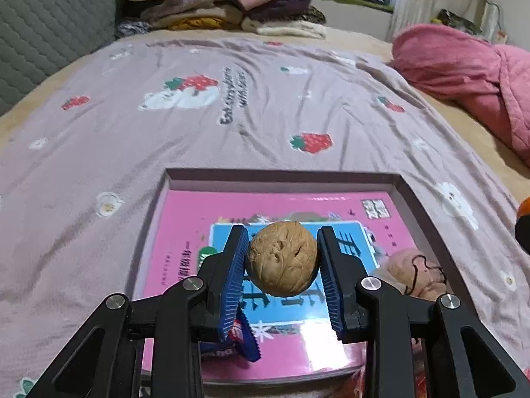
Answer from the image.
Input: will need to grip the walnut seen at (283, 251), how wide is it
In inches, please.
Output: 1.1 inches.
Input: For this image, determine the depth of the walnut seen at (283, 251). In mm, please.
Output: 101 millimeters.
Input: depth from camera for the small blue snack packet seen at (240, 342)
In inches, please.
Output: 6.1 inches.
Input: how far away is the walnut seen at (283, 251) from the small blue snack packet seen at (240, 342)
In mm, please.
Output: 111 millimeters.
